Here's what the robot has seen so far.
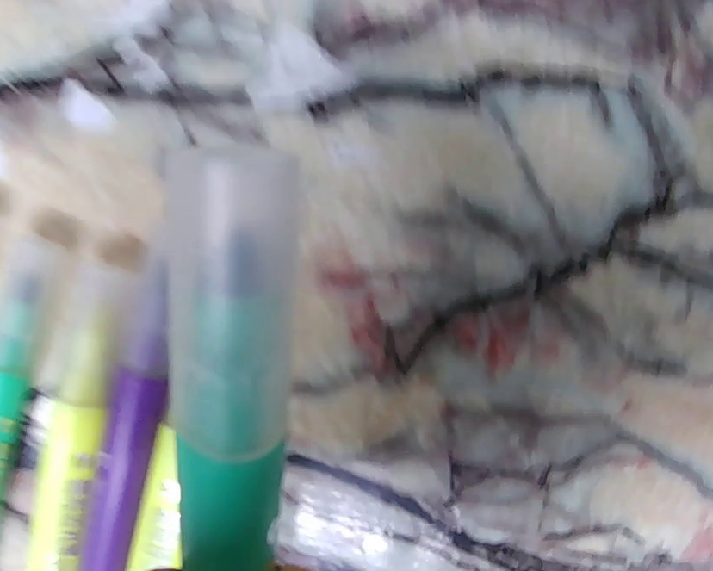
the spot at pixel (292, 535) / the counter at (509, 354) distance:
2.9 in
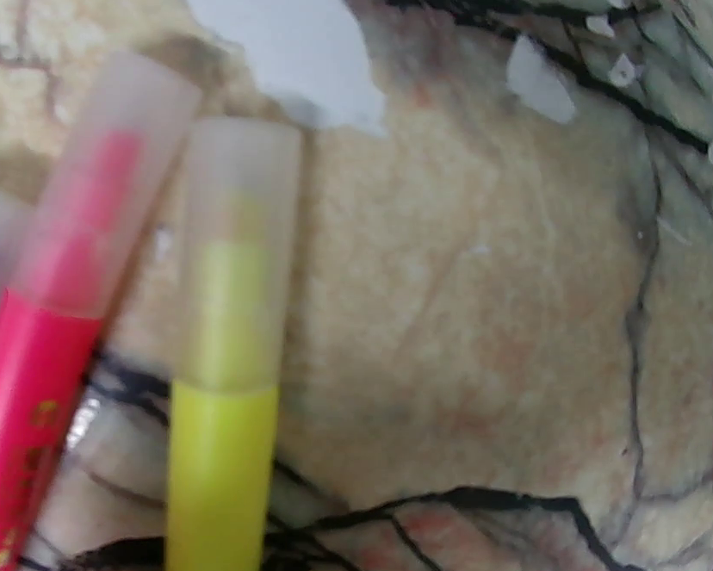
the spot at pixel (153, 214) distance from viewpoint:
3.2 in
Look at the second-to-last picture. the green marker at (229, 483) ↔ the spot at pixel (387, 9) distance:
4.6 in
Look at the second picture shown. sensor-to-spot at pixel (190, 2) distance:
3.1 in
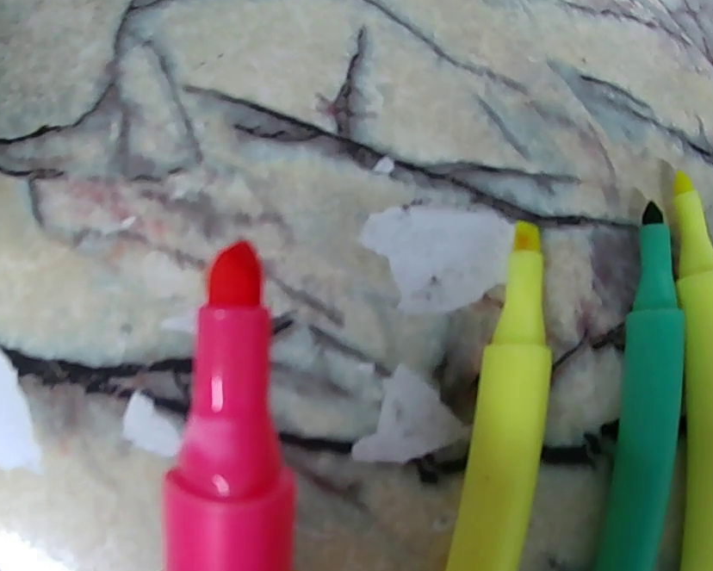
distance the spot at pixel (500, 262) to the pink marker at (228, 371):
3.3 in
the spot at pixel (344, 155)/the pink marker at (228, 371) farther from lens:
the spot at pixel (344, 155)
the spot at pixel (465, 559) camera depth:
4.1 in
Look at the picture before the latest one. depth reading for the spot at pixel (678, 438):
4.2 in
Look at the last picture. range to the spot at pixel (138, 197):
5.0 in
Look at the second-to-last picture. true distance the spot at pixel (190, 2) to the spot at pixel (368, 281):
2.0 in
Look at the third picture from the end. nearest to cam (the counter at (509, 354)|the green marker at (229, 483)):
the green marker
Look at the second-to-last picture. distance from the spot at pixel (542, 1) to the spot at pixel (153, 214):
3.0 in
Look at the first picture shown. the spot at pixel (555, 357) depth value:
5.7 in
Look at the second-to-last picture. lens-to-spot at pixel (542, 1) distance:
3.5 in
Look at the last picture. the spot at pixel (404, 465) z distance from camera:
4.6 in
